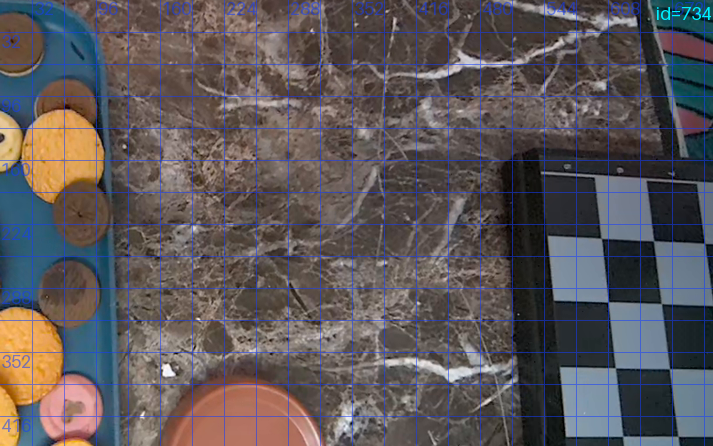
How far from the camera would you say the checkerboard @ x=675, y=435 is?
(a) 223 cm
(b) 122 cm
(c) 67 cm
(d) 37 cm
d

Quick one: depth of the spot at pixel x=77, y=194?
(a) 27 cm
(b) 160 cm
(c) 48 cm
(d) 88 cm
a

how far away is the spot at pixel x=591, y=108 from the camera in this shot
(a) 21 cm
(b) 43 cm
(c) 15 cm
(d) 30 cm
b

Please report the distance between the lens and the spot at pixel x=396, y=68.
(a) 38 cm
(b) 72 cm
a

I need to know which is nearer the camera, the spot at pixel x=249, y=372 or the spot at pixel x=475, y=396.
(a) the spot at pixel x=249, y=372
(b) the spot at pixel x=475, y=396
a

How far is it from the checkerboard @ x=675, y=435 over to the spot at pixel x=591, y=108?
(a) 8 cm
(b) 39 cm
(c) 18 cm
c

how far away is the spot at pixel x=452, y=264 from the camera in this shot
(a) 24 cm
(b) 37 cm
b

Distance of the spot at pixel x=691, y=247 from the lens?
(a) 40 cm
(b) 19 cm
a

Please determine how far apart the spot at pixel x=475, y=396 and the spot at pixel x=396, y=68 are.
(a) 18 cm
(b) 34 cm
a

